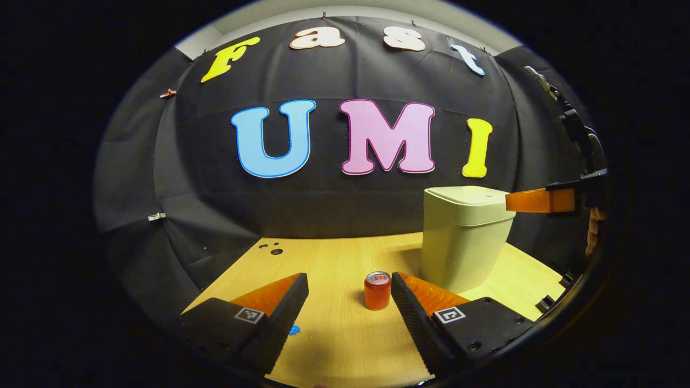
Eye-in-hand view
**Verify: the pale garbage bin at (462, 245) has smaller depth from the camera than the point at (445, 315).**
nope

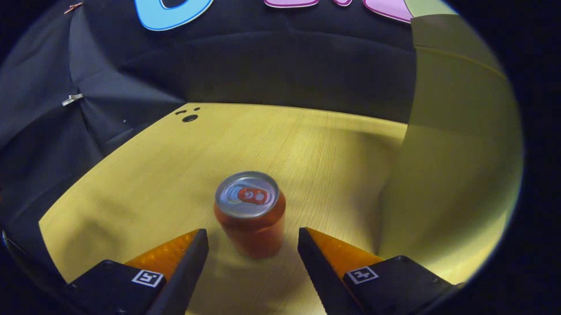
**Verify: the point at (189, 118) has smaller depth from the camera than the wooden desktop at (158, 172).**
nope

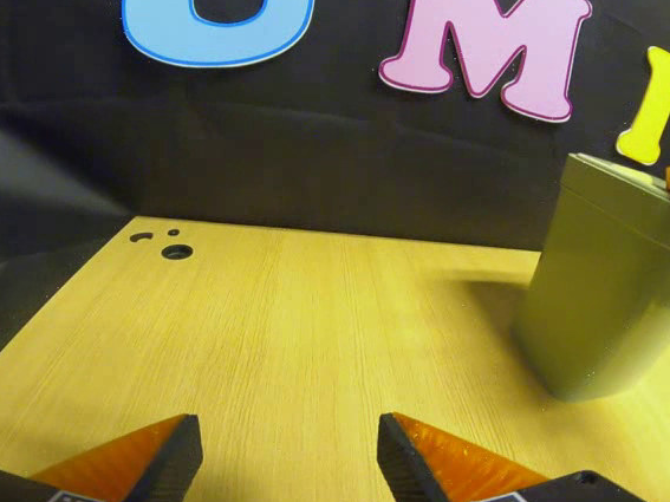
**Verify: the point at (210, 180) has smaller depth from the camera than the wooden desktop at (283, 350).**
nope

